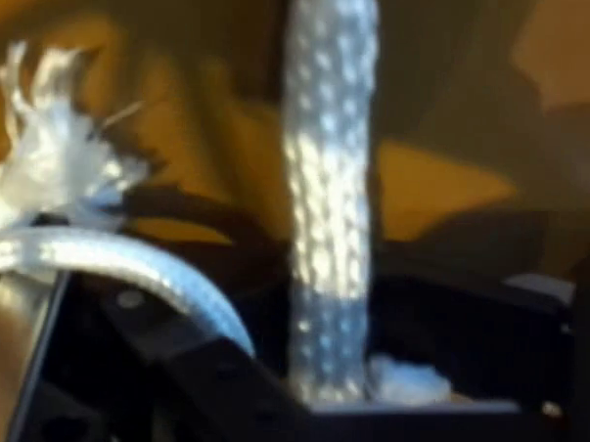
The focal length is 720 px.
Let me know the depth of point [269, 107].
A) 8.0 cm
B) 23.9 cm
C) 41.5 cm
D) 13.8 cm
D
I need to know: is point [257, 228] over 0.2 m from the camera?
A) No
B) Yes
A
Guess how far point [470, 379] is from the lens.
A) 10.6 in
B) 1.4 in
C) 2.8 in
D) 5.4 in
D
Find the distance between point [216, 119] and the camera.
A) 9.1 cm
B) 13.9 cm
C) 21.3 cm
B
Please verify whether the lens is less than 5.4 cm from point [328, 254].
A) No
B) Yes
A
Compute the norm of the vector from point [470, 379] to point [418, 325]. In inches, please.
0.5 in
